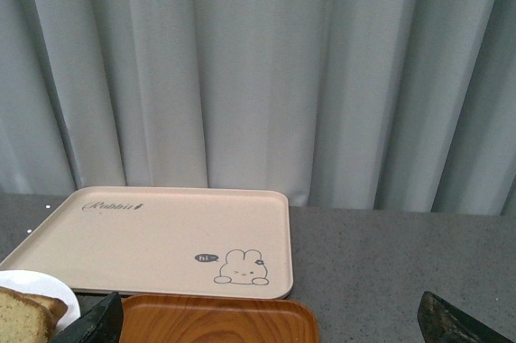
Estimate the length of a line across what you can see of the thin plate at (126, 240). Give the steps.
True span ≈ 38.4 cm
Opposite edges: (28, 237), (290, 245)
Apparent span = sqrt((290 - 28)^2 + (245 - 237)^2) = 262 px
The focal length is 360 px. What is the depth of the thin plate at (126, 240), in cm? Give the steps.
Depth = focal length * true span / apparent span = 360 * 38.4 / 262 = 52.8 cm
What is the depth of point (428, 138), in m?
0.554
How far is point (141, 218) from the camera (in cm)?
57.8
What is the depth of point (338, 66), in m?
0.521
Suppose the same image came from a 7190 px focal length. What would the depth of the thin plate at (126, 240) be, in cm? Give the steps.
Depth = focal length * true span / apparent span = 7190 * 38.4 / 262 = 1053.8 cm
